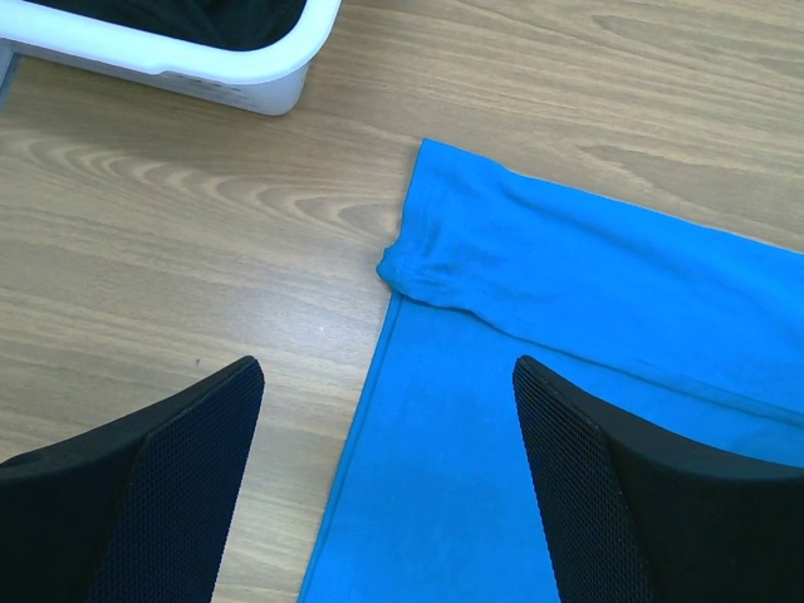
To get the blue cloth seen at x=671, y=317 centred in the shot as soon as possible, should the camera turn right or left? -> right
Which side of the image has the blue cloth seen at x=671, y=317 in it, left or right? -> right
